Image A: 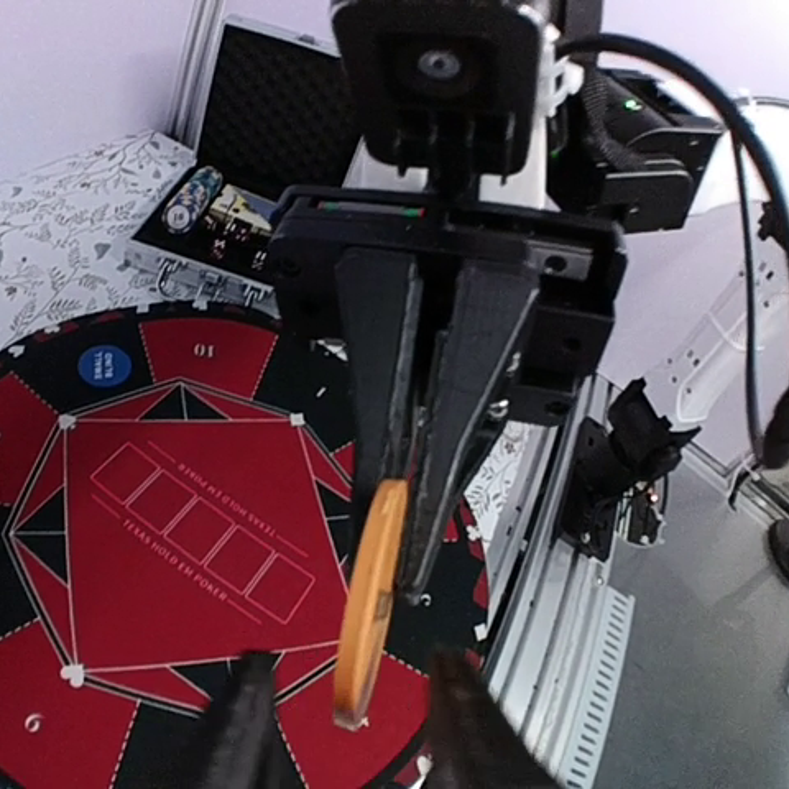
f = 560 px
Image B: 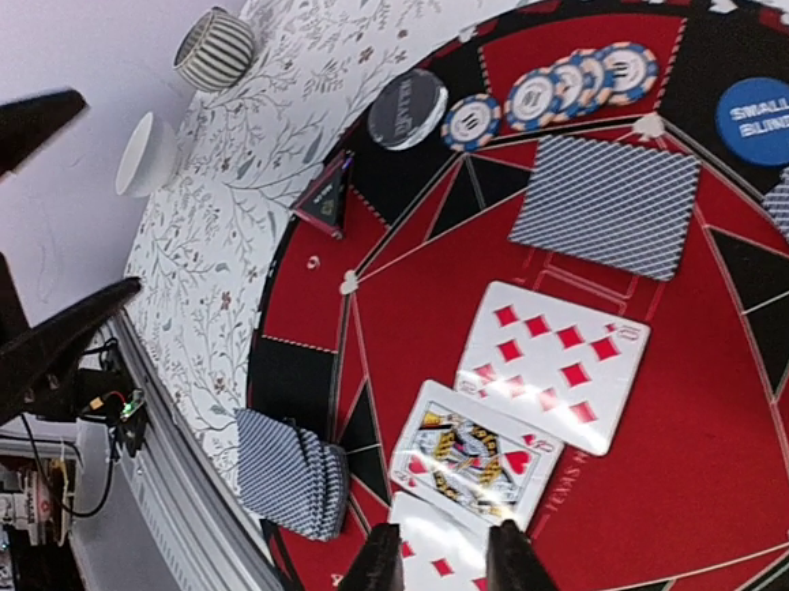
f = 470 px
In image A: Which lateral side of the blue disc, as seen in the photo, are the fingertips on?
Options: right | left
right
